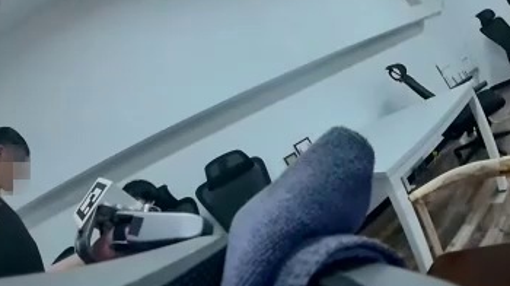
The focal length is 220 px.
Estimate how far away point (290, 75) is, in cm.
175.3
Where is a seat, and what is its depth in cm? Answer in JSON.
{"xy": [236, 175], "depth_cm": 145.8}
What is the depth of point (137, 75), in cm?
144.9
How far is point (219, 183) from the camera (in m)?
1.412
